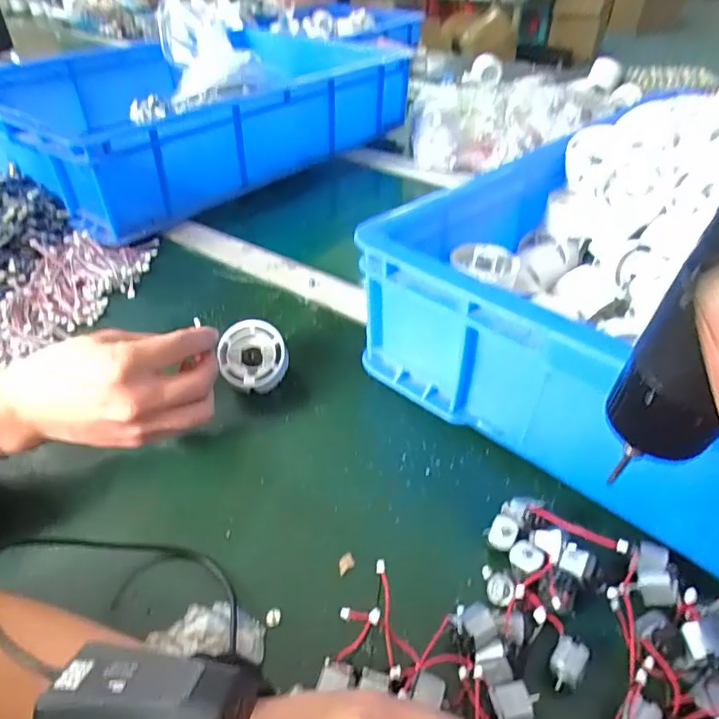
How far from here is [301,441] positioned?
0.403 metres

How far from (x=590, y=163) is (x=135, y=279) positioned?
470 millimetres

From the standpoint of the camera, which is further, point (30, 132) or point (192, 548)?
point (30, 132)

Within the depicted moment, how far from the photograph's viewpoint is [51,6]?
80.27 inches

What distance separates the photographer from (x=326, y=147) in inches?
32.56

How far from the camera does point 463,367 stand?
1.171 ft

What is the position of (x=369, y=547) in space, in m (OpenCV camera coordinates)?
(0.007, 0.121, 0.339)

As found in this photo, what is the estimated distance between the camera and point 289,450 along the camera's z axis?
39.8 cm

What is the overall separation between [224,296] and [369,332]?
7.60 inches

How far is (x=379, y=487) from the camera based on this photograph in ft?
1.225

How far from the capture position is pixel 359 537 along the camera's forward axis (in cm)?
34.4

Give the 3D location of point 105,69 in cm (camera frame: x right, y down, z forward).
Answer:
(-38.4, -43.8, 79.4)

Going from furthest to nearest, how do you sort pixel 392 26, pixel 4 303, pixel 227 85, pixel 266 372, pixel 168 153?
pixel 392 26, pixel 227 85, pixel 168 153, pixel 4 303, pixel 266 372

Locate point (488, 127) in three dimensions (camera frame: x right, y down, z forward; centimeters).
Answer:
(18.8, -33.8, 76.5)

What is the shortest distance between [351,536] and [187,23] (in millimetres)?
869

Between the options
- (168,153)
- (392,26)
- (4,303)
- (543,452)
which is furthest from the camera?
(392,26)

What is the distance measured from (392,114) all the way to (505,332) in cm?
69.1

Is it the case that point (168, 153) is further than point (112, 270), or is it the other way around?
point (168, 153)

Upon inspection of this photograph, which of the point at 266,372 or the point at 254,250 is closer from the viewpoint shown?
the point at 266,372

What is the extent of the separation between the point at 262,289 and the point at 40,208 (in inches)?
12.28

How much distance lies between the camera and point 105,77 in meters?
0.805

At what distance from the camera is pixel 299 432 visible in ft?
1.344

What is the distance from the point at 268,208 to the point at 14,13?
2.125 metres
